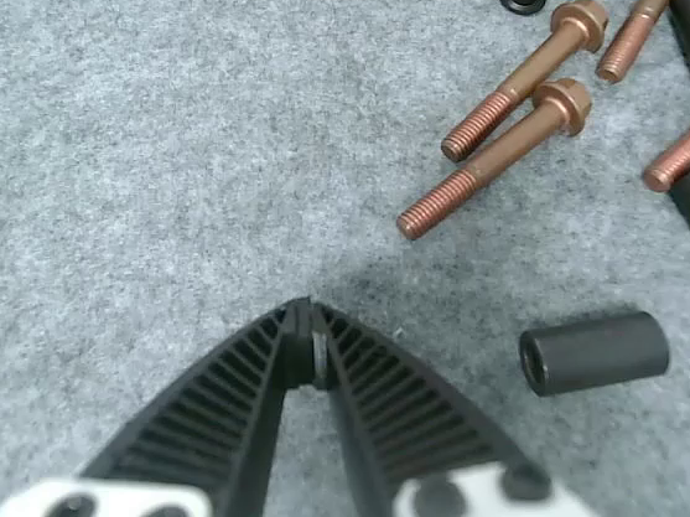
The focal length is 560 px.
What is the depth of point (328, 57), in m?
0.210
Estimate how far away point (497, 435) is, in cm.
8.6
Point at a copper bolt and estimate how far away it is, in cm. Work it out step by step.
Pixel: (563, 102)
Edge pixels: (423, 235), (583, 87)
Size in the image = sqrt((583 - 423)^2 + (235 - 87)^2) = 218 px
Physical size: about 7.0 cm
Distance = focal length * physical size / size in the image = 560 * 7.0 / 218 = 18.0 cm
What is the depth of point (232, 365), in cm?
10.9
